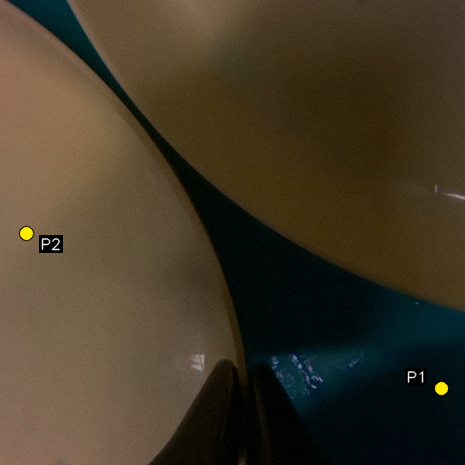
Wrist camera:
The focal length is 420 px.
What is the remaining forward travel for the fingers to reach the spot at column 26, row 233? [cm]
2.7 cm
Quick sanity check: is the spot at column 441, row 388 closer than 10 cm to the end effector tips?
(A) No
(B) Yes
B
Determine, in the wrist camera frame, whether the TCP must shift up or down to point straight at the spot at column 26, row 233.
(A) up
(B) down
A
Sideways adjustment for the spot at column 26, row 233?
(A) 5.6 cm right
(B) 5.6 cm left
B
